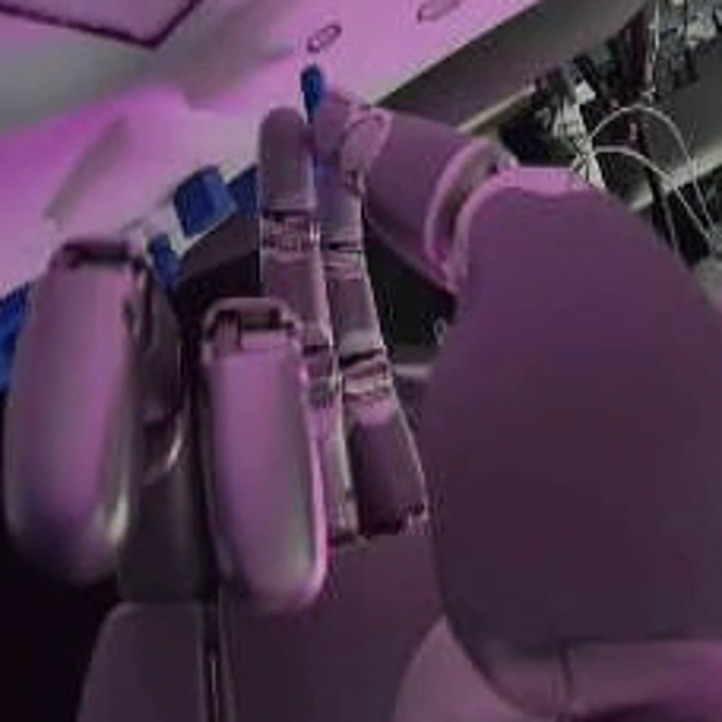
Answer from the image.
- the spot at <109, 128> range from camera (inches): 4.2
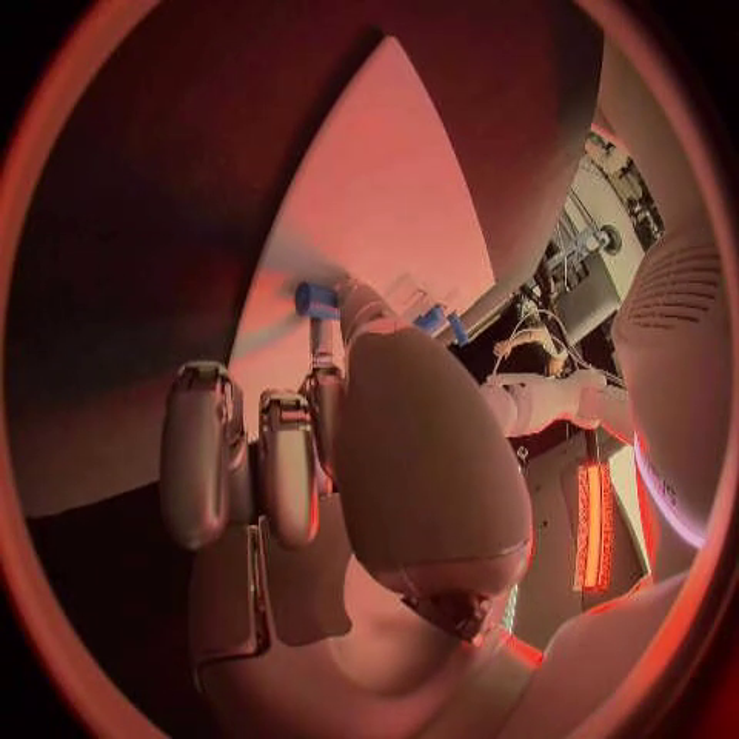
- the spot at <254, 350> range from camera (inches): 5.0
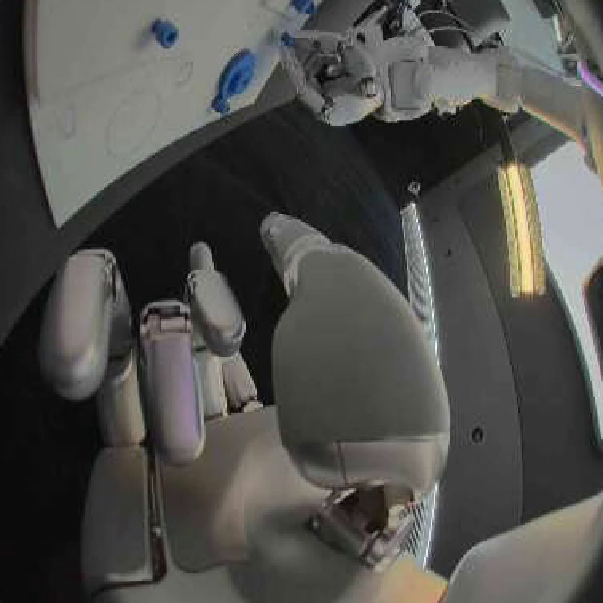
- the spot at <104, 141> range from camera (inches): 4.1
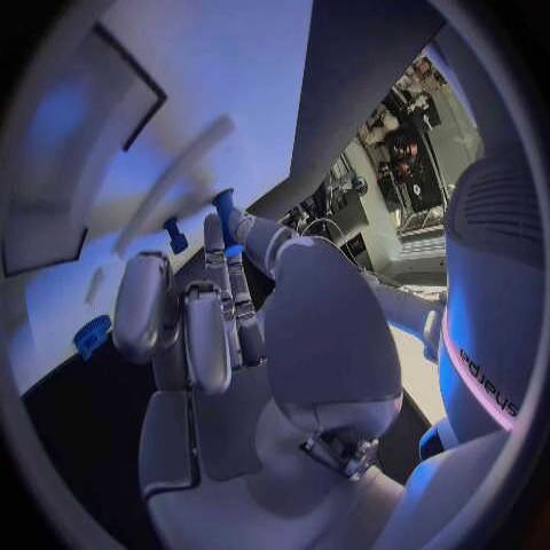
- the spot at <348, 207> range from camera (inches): 54.3
